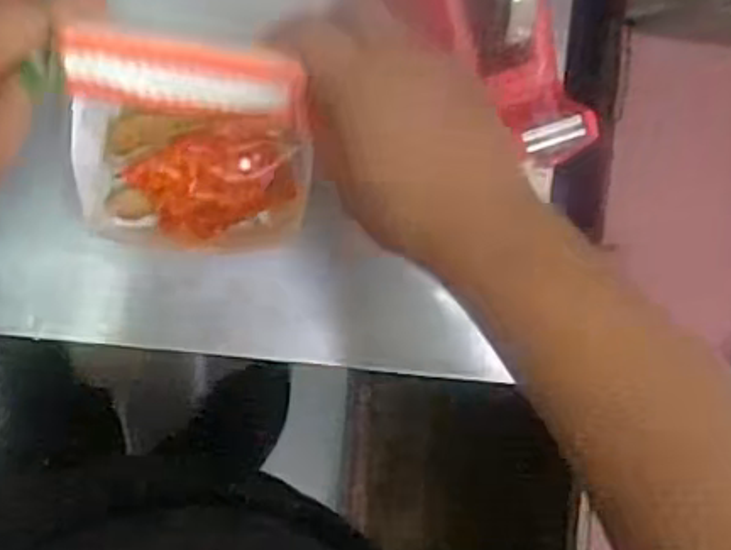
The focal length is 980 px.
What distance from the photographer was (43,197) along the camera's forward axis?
528mm

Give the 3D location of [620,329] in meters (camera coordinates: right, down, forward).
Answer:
(0.094, 0.020, 0.379)

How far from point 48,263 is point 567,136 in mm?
287

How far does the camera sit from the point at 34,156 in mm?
520

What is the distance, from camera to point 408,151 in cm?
40.1

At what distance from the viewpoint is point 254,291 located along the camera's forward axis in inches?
22.42

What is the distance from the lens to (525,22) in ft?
1.660

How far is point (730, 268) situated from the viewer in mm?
604

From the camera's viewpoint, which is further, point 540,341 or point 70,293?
point 70,293

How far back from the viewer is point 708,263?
61.3cm

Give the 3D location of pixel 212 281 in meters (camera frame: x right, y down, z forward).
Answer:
(-0.090, 0.004, 0.563)

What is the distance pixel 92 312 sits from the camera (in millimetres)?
545

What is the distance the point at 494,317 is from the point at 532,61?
17.2 cm

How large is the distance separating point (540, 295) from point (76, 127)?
0.881 feet

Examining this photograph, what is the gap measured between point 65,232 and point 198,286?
3.25 inches

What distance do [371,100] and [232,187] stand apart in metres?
0.149

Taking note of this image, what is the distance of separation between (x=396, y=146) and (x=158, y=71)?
11.0 cm

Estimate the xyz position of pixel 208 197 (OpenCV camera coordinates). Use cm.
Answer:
(-8.6, -4.3, 53.2)

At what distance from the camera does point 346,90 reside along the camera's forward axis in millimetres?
406
